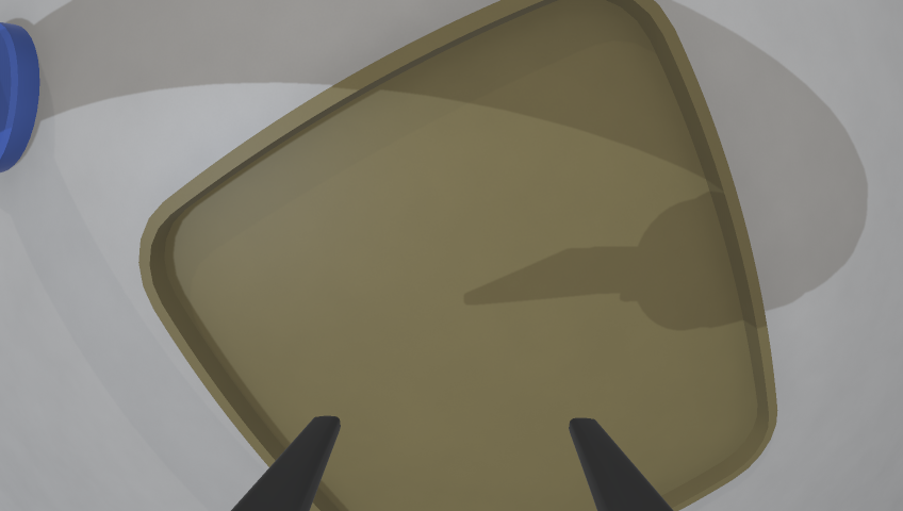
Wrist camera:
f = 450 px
* **the tray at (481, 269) left-right relation to gripper:** right
* **fingertips to point (791, 213) (centimeters):** 20.2
* **point (279, 97) side-to-side offset from the gripper axis (centimeters; count right as positive):** -7.3
* **the tray camera range (centimeters):** 18.7
* **left or right from the gripper to point (506, 329):** right
* **the tray offset above or below gripper aim (wrist camera) (centimeters; positive means up):** +2.1
* **Up/down to aim the fingers at point (279, 97) (camera frame):** up
